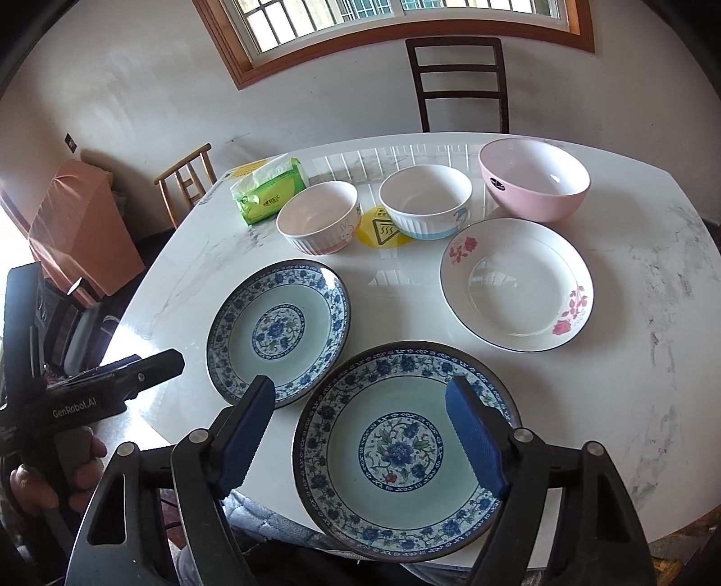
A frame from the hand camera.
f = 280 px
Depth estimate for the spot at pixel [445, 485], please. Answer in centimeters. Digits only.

18.5

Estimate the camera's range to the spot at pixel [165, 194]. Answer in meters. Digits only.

1.161

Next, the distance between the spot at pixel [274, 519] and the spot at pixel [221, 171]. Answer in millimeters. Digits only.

1669

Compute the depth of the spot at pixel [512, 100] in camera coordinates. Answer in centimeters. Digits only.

73.9

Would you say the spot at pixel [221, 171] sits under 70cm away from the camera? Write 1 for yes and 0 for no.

0

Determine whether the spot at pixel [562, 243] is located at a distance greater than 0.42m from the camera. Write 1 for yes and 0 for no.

0

